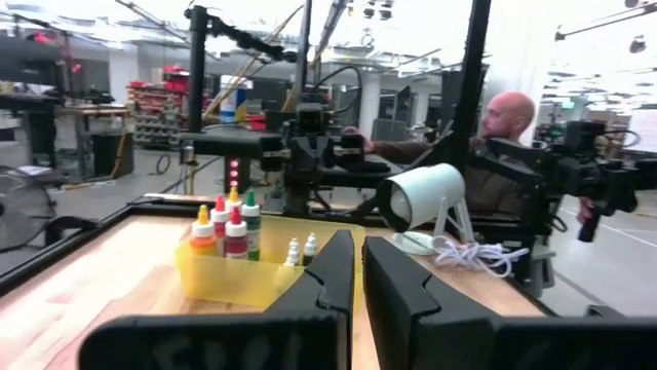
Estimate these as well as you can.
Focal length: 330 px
Prompt: Tell me the distance between the surface at 83,141 and the surface at 344,35. A rough figure will do. Use a full sentence.
Response: distance from the surface at 83,141 to the surface at 344,35 is roughly 318 centimeters

Prompt: Tell me the distance between the surface at 621,243 and the surface at 152,79. A rough figure will do. Use a full sentence.
Response: distance from the surface at 621,243 to the surface at 152,79 is roughly 520 centimeters

Prompt: Tell me the distance between the surface at 136,251 and the surface at 53,161. A rough figure will do. Use a full sentence.
Response: distance from the surface at 136,251 to the surface at 53,161 is roughly 400 centimeters

Prompt: How far from the camera would you say the surface at 344,35 is? A rough figure will do. Use a full sentence.
Response: The distance from the camera to the surface at 344,35 is 387 centimeters.

Prompt: If I'm looking through this camera, how far away is the surface at 113,150? A rough figure will do. Use a full sentence.
Response: From the viewpoint of this photo, the surface at 113,150 is 364 centimeters away.

Prompt: Is it the surface at 152,79 or the surface at 53,161 that's farther from the camera? Use a full sentence.
Response: Of the surface at 152,79 and the surface at 53,161, the more distant from the viewpoint is the surface at 152,79.

